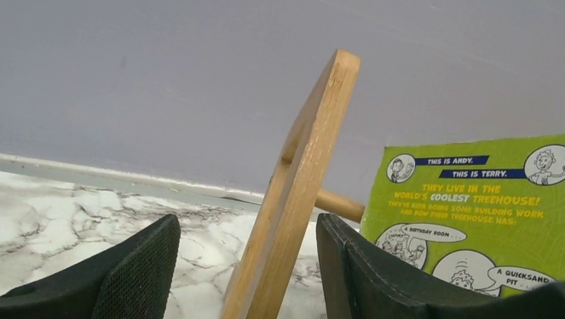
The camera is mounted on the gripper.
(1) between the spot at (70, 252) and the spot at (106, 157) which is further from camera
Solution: spot at (106, 157)
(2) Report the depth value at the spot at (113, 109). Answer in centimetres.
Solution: 37.7
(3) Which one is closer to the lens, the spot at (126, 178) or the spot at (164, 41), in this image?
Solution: spot at (164, 41)
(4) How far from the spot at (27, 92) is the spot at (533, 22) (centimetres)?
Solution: 52.2
